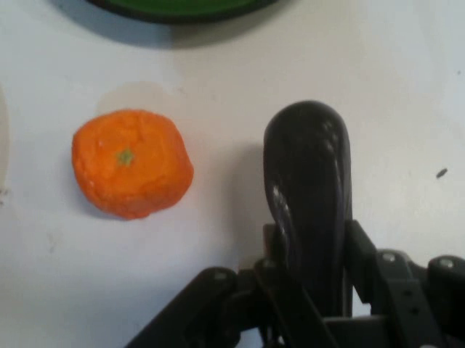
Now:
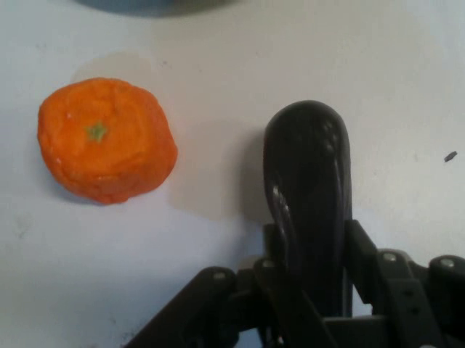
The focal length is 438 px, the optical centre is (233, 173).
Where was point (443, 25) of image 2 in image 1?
[433, 52]
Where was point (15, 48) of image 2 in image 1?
[45, 78]
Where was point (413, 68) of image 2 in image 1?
[406, 92]
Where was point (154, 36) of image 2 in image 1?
[171, 66]
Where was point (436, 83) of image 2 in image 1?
[427, 106]
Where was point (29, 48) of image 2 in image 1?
[57, 79]
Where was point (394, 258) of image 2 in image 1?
on the gripper
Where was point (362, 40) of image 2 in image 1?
[359, 67]
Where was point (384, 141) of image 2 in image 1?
[381, 159]
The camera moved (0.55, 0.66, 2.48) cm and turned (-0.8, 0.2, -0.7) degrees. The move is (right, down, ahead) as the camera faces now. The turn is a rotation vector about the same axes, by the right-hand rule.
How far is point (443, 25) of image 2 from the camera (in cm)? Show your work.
Same point in image 1: (433, 52)
Lens distortion: small
Without the rotation = (433, 52) rotated by (0.8, -0.2, 0.7) degrees = (433, 48)
Parallax in y = 48 − 25 = 23 px
Pixels from centre = 48 − 173 = -125 px
Depth = (focal length × move down − pixels from centre × move ahead) / parallax = (438 × 0.66 − (-125) × 2.48) / 23 = (289.08 − (-310)) / 23 = 599.08 / 23 = 26.0 cm
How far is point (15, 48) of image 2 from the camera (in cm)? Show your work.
Same point in image 1: (45, 78)
Lens distortion: small
Without the rotation = (45, 78) rotated by (0.8, -0.2, 0.7) degrees = (44, 69)
Parallax in x = 44 − 15 = 29 px
Pixels from centre = 44 − 233 = -189 px
Depth = (focal length × move right − pixels from centre × move ahead) / parallax = (438 × 0.55 − (-189) × 2.48) / 29 = (240.9 − (-468.72)) / 29 = 709.62 / 29 = 24.5 cm
